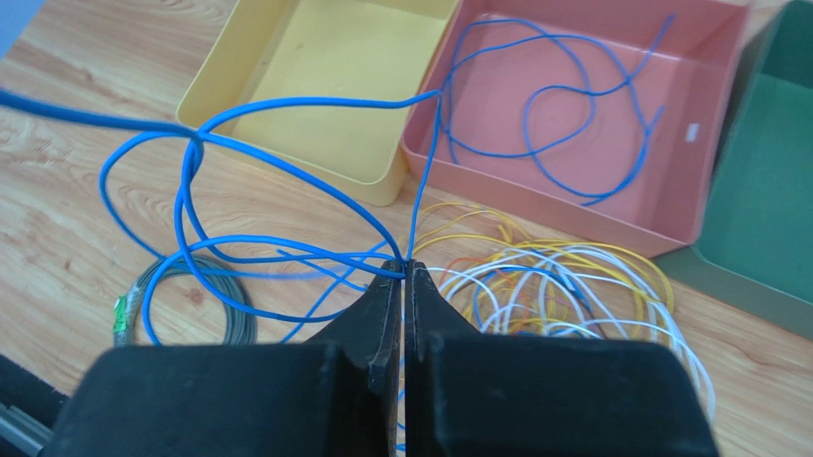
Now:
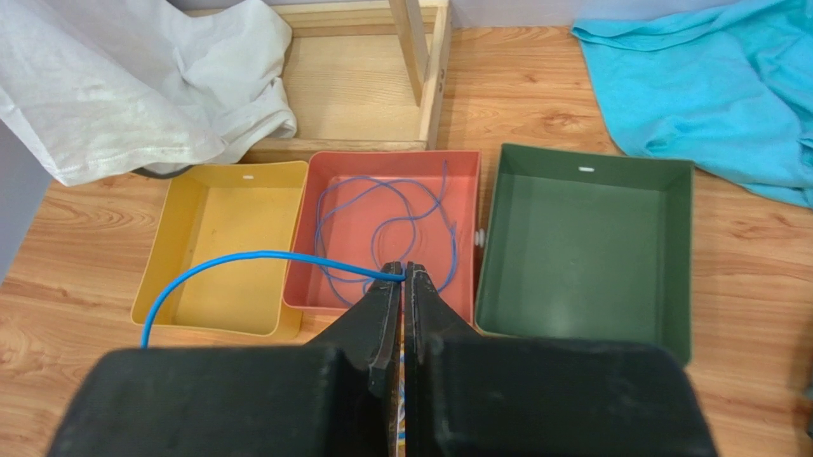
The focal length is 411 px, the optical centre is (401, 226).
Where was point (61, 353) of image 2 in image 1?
[72, 150]
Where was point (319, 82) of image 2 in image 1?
out of view
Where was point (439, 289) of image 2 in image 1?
[608, 194]
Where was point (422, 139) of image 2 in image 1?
out of view
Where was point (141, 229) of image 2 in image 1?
[203, 21]
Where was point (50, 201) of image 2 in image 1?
out of view
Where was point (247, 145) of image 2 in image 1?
out of view
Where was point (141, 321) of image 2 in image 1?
[187, 125]
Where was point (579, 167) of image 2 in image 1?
out of view
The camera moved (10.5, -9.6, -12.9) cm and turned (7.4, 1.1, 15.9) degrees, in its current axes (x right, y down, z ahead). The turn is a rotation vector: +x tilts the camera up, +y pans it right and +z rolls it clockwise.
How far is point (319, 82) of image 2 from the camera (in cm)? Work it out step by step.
Same point in image 1: out of view, so can't triangulate
Depth ~ 58.6 cm
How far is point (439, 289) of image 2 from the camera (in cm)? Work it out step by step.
Same point in image 1: (608, 194)
Lens distortion: small
Without the rotation = (608, 194) rotated by (-7.4, -1.1, -15.9) degrees = (587, 193)
Disparity in x = 587 - 439 = 148 px
Pixels from centre = 587 - 401 = 186 px
Depth = (focal length * move right - pixels from centre * move ahead) / disparity = (411 * 10.5 - 186 * (-12.9)) / 148 = (4315.5 - (-2399.4)) / 148 = 6714.9 / 148 = 45.4 cm
